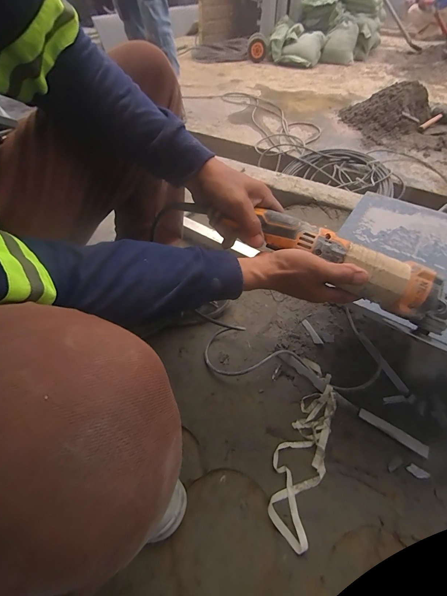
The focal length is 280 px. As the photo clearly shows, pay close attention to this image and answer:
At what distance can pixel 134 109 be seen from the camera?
1.149ft

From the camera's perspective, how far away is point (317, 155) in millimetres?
1324

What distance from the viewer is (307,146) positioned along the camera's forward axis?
4.562 feet

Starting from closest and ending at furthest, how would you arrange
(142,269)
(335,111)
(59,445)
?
(59,445) → (142,269) → (335,111)

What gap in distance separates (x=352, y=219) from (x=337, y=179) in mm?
773

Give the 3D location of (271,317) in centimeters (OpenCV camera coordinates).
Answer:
(12.3, 5.0, 71.6)

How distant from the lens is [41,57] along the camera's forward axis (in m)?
0.30

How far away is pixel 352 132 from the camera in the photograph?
1606mm

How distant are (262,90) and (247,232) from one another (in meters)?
2.29

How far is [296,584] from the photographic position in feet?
1.31

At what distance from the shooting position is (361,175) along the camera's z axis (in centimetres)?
125.2

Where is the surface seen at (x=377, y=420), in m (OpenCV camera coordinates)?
(0.293, 0.234, 0.538)

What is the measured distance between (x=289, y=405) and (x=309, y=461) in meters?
0.10

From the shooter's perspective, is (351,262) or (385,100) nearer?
(351,262)

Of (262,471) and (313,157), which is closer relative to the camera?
(262,471)

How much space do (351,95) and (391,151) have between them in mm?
1051

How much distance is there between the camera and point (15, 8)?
261 millimetres

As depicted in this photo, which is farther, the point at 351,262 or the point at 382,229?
the point at 382,229

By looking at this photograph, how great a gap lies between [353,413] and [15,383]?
587 mm

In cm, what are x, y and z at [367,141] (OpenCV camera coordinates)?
(76.8, -83.7, 150.1)

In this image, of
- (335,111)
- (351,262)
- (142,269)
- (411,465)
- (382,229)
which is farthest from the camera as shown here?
(335,111)

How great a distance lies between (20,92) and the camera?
0.34 metres

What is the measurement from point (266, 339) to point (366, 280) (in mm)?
338
